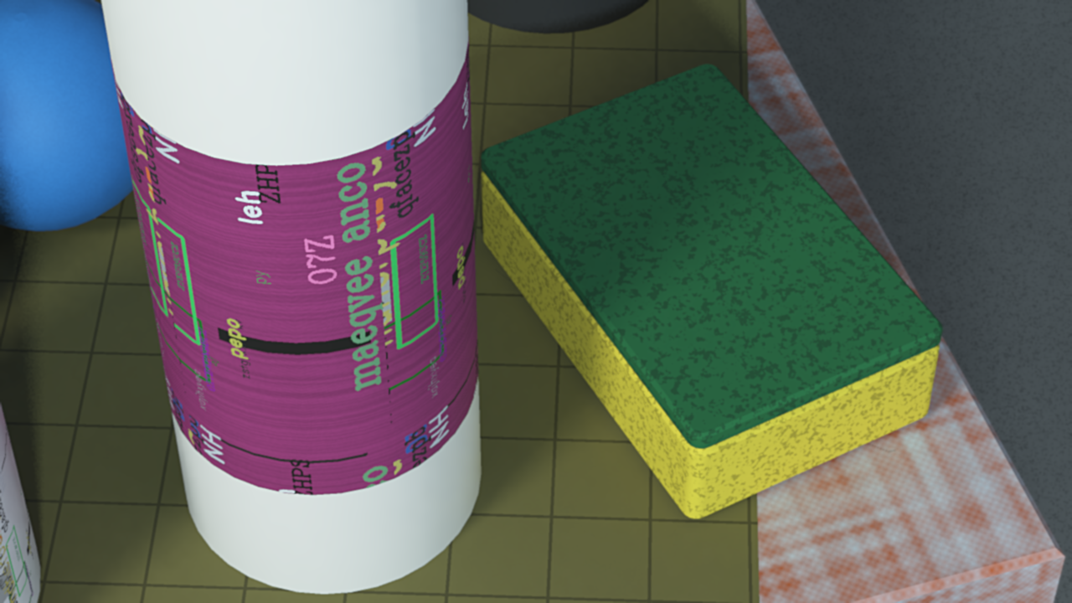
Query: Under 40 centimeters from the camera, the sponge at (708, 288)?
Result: No
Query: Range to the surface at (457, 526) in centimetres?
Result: 64.2 centimeters
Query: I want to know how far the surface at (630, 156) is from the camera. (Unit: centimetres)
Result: 68.5 centimeters
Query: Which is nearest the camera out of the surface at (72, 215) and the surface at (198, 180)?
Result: The surface at (198, 180)
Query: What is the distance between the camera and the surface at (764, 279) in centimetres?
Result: 65.5 centimeters
